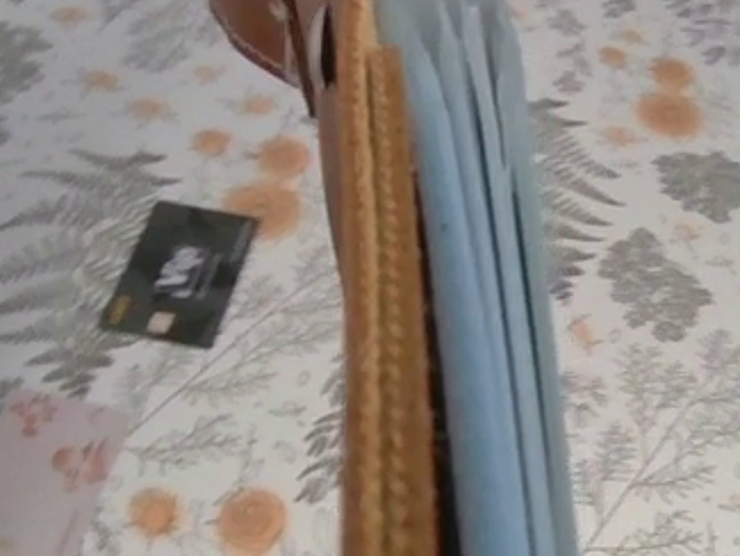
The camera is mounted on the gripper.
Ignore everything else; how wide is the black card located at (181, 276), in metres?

0.054 m

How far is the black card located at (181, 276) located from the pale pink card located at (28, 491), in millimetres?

125 mm

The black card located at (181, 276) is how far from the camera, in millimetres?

471 mm

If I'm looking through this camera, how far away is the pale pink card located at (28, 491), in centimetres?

39.7 cm

